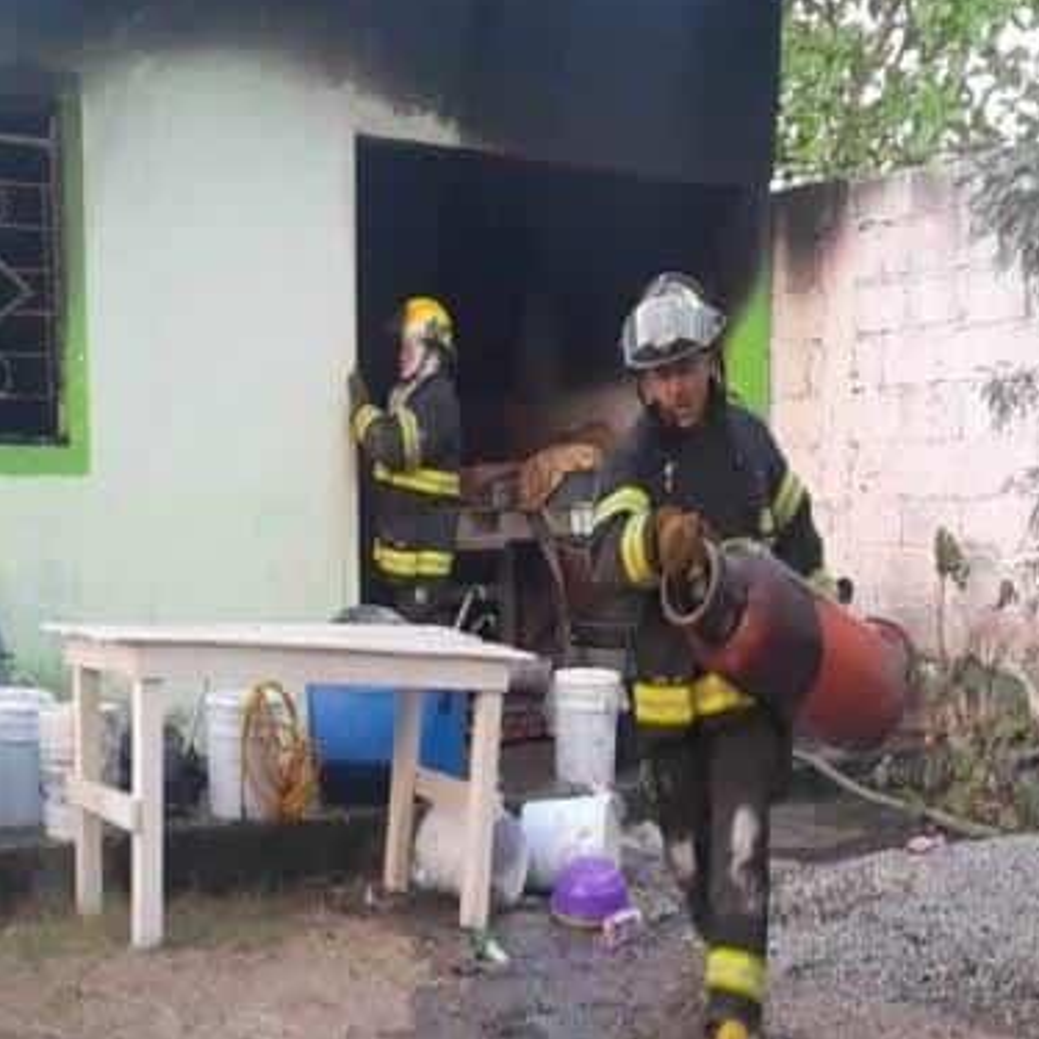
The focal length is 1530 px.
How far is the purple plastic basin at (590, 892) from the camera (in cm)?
480.5
